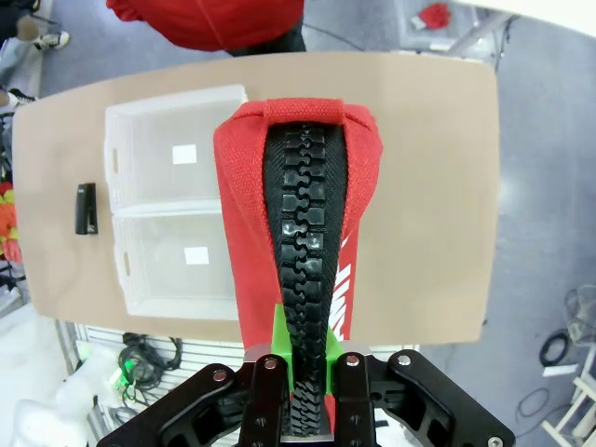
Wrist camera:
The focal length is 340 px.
Is the spot at 551,390 or the spot at 211,20 the nearer one?
Answer: spot at 211,20
Point to the stapler. If something is missing from the image, reply 'NOT_FOUND'.
Answer: 85,208
